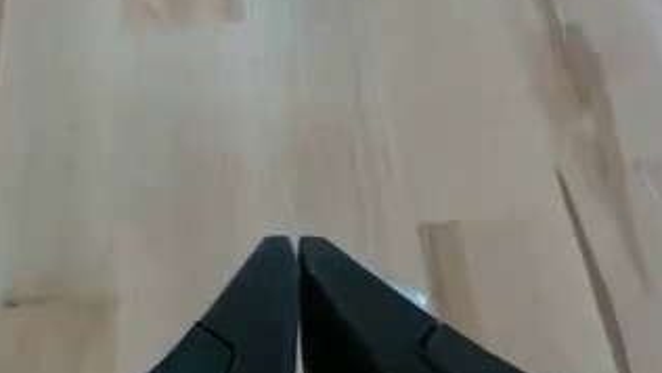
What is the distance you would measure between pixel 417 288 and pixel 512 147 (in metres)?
0.054

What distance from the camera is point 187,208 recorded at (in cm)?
20.2

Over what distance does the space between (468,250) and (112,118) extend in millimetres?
116

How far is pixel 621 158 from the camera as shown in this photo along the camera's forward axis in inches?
8.40

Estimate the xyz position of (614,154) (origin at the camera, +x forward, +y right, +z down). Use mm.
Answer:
(214, 83, -10)

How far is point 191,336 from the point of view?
72 mm

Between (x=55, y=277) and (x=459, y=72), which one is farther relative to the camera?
(x=459, y=72)

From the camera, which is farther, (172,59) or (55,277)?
(172,59)

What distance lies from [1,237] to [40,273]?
0.018m

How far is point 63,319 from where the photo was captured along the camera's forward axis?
18.6 cm

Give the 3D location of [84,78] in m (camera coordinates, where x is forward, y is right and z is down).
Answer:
(0.219, -0.082, -0.036)

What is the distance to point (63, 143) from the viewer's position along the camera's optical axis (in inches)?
8.24

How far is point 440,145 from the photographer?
0.699 feet

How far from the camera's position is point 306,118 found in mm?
216

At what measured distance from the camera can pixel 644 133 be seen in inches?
8.54

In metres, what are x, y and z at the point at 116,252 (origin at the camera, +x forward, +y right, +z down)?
(0.195, -0.063, 0.019)

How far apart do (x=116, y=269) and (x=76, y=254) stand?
1.3cm

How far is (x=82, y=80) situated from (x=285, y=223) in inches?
3.36

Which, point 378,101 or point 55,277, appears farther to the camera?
point 378,101

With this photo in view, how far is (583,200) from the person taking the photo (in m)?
0.207
